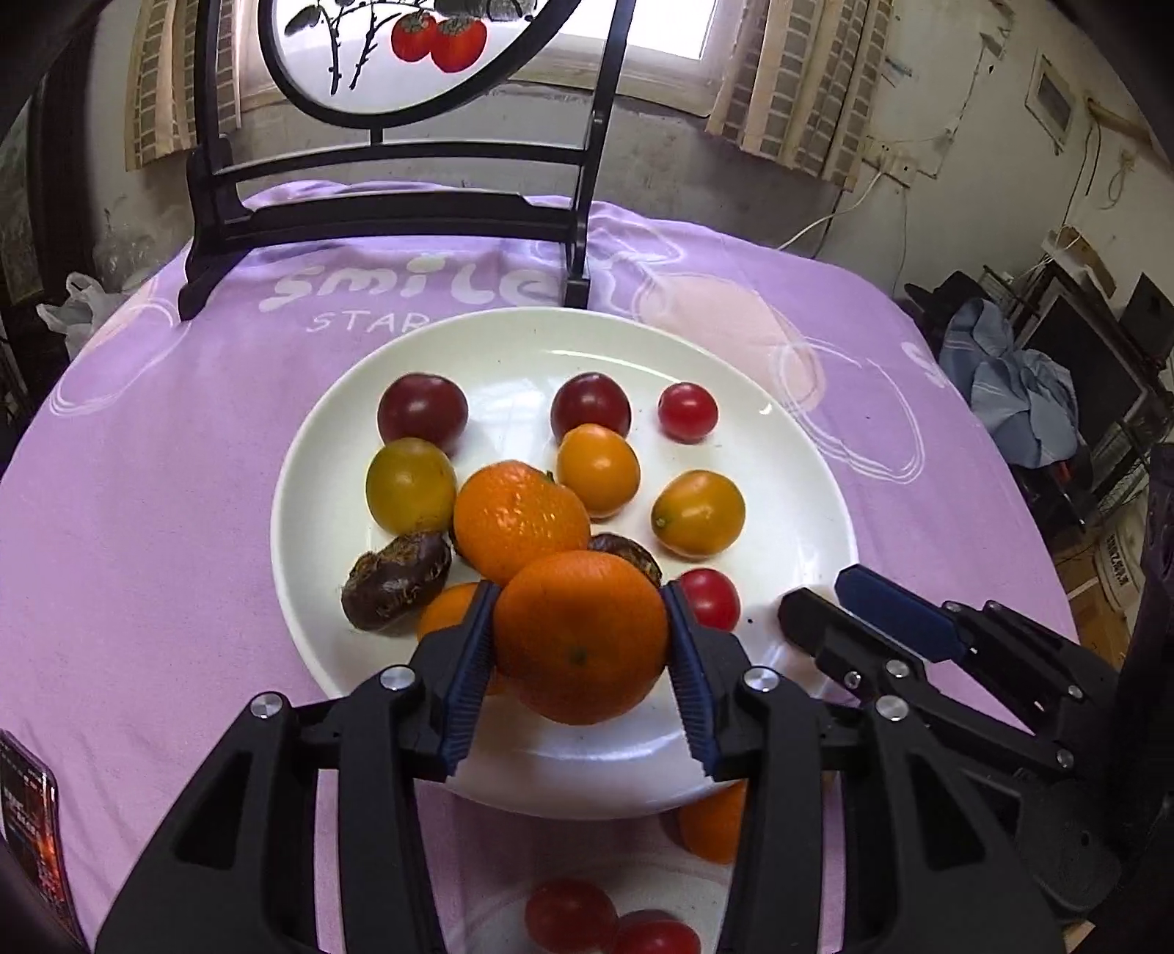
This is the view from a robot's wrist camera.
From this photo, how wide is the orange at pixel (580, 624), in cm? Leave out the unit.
4.1
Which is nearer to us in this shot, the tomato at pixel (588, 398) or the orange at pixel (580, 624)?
orange
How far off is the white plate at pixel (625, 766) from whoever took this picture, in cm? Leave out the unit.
12.7
